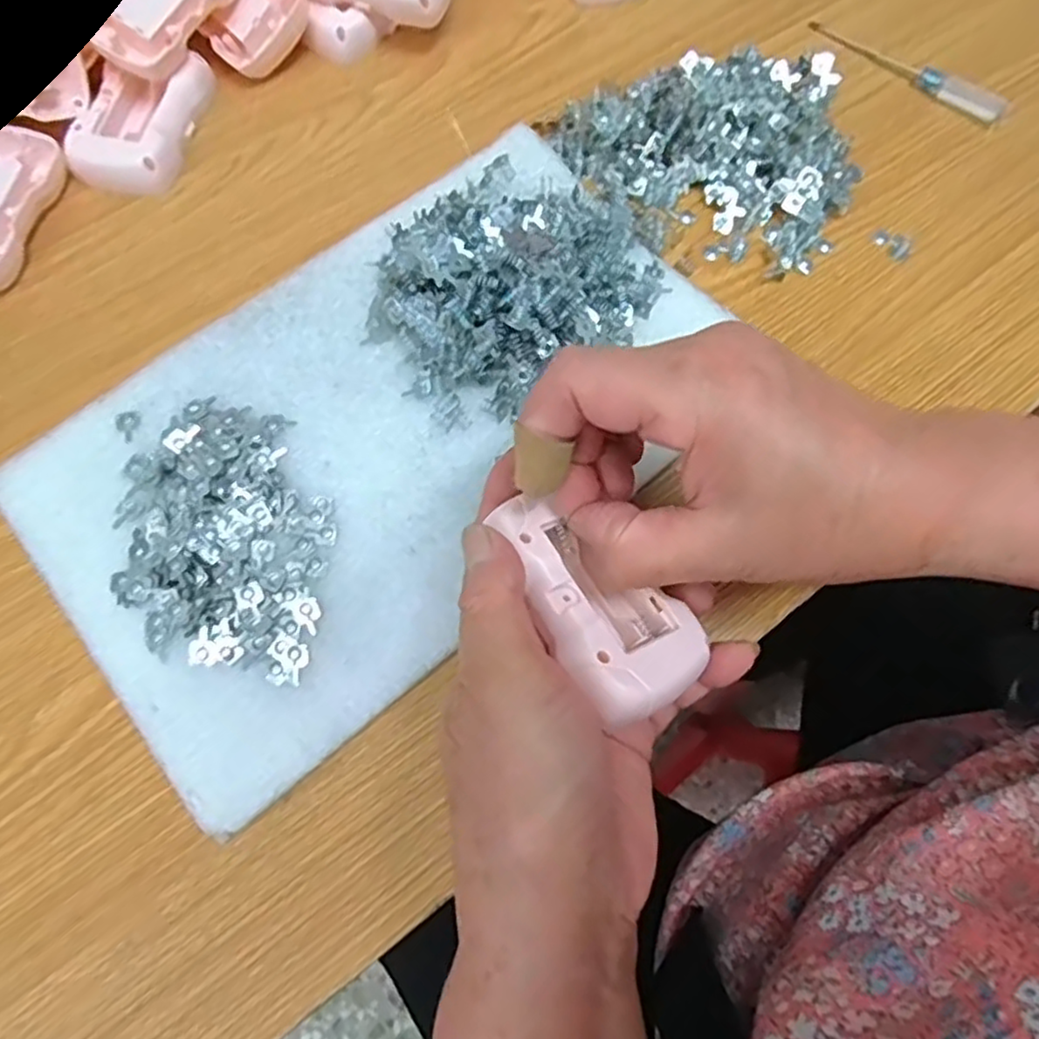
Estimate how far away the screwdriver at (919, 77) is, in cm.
39.0
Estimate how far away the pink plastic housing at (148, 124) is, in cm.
35.6
